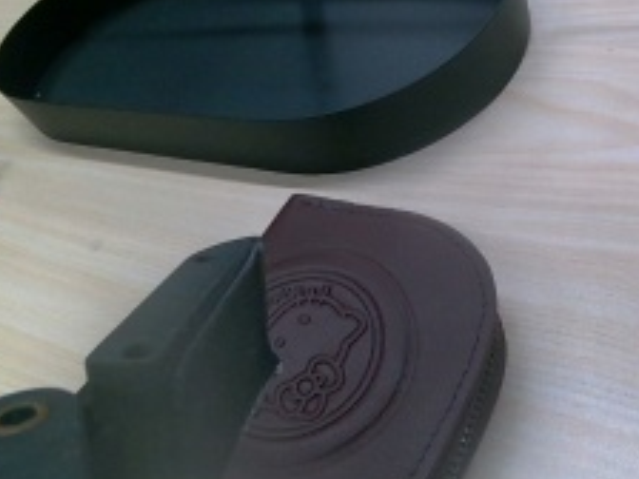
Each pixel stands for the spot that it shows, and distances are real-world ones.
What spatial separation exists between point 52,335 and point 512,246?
173 mm

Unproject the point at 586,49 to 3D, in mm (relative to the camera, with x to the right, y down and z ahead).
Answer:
(107, -77, 235)

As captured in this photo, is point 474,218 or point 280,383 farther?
point 474,218

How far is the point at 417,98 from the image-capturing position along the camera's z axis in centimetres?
21.9

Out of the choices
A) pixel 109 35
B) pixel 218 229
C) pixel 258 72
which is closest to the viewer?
pixel 218 229

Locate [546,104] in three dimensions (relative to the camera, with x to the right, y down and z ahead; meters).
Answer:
(0.086, -0.052, 0.225)

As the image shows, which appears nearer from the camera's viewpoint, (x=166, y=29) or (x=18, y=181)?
(x=18, y=181)

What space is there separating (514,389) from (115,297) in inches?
6.17

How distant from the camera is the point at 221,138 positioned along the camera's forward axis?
0.850 feet

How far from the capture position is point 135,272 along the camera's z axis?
0.841 feet

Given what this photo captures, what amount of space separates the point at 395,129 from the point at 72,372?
5.62 inches

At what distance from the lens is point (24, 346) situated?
0.254 meters

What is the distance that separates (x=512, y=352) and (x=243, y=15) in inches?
10.15

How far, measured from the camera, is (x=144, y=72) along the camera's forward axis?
35.6 cm

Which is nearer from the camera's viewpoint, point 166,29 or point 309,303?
point 309,303

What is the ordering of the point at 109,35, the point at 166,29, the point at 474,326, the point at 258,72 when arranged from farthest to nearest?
the point at 109,35 > the point at 166,29 > the point at 258,72 > the point at 474,326

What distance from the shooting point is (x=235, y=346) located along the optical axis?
0.088m

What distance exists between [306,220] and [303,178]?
6.0 centimetres

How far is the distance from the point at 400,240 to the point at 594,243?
0.203ft

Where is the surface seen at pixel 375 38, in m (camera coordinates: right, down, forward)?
(0.027, -0.095, 0.291)

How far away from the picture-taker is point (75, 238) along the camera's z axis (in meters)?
0.285

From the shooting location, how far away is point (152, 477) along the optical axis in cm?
7.3

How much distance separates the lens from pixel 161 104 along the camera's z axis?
1.078 ft
